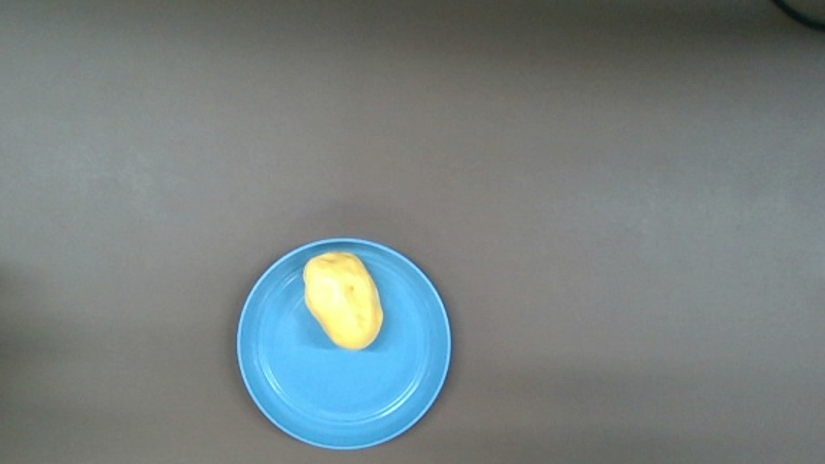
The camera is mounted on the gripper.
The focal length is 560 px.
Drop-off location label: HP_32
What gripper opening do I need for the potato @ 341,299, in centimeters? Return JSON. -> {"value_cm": 6.1}
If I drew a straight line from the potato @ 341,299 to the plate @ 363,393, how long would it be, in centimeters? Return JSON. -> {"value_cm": 10.7}
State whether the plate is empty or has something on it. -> Has something on it
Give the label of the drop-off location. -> HP_32
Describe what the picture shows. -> A yellow, potato-like object sits on a round blue plate on a plain grey-brown surface.
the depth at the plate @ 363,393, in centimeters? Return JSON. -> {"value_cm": 54.0}
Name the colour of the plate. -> Blue
